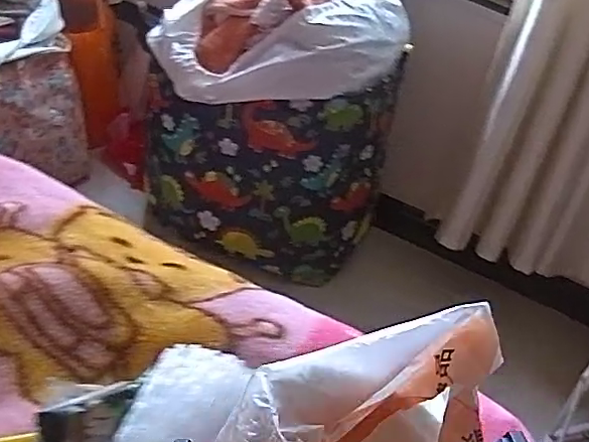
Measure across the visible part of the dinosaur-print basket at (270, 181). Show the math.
Real span ≈ 50.7 cm
Opposite edges: (147, 168), (382, 168)
Apparent span = 382 − 147 = 235 px
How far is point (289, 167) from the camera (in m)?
1.15
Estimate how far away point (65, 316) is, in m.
0.32
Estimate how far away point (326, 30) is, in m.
1.03
